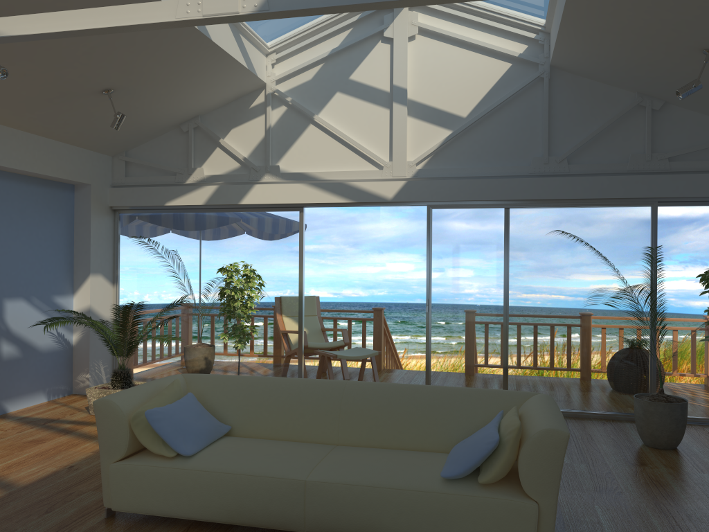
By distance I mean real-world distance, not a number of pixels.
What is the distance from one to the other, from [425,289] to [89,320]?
785cm

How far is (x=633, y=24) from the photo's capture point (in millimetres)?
4294

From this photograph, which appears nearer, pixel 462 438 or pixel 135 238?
pixel 462 438

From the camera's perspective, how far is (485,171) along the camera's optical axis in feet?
19.1

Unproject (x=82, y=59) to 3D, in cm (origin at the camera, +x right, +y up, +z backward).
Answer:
(-210, 159, -474)

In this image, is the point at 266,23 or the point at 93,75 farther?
the point at 266,23

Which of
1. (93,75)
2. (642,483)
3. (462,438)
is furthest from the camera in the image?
(93,75)

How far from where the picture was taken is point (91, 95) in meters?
5.33

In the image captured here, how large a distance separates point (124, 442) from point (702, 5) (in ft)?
13.7

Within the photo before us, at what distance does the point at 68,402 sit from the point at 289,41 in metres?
4.22

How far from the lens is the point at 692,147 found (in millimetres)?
5408

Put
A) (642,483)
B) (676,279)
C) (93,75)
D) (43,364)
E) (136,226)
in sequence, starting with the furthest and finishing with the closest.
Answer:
1. (136,226)
2. (43,364)
3. (676,279)
4. (93,75)
5. (642,483)

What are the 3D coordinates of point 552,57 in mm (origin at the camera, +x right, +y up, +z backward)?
(1769, 1861, -5475)

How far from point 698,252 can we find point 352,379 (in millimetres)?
3963

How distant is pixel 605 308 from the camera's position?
18.4 feet

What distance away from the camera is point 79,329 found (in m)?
6.44

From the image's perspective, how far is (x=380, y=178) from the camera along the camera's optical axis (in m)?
6.03

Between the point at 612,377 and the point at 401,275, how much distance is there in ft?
23.7

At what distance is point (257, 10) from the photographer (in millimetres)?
2139

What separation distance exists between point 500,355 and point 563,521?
8.42 ft

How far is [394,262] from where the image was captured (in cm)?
1266

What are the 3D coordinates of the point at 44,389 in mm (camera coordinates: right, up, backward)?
(-3059, -1220, -6061)

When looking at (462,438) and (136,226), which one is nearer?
(462,438)
